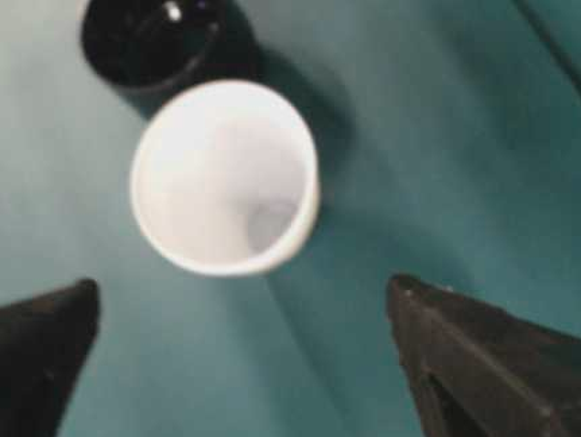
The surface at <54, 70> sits 0.470 m from the camera.
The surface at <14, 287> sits 0.437 m from the camera.
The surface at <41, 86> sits 0.469 m from the camera.
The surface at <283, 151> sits 0.377 m from the camera.
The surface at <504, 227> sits 0.374 m from the camera.
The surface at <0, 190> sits 0.457 m from the camera.
